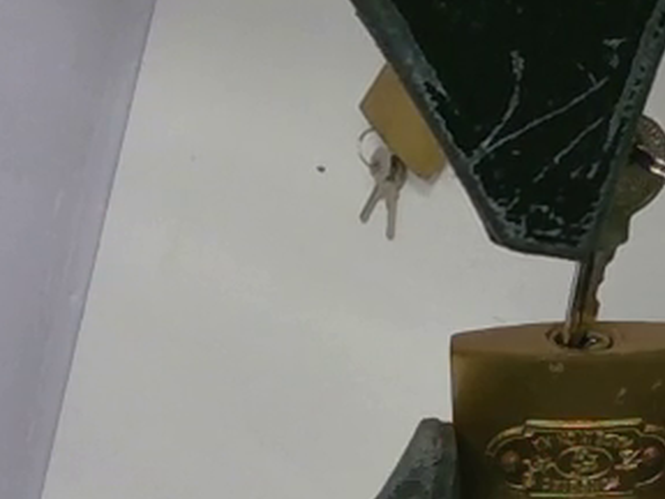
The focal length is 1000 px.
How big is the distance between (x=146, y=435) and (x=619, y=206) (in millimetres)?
609

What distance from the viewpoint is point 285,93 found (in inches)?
25.10

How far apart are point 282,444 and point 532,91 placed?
19.88 inches

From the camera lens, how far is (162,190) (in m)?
0.727

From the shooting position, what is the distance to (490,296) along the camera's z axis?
0.492m

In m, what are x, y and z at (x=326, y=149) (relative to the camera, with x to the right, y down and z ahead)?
(0.000, -0.058, 0.603)

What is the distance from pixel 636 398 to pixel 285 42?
0.538 metres

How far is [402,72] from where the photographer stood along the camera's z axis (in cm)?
11.2

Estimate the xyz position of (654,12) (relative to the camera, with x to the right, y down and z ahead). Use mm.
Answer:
(35, -26, 106)

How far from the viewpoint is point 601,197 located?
11.7cm

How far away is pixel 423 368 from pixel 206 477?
0.192 meters

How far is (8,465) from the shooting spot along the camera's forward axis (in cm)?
79.9

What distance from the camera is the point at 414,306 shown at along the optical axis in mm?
531

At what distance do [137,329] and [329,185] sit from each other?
203 millimetres

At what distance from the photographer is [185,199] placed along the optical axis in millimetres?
703

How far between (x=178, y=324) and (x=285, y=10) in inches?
8.32

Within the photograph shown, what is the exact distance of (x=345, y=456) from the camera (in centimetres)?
55.5

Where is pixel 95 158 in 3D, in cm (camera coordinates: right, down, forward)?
(-16.1, -6.4, 79.0)
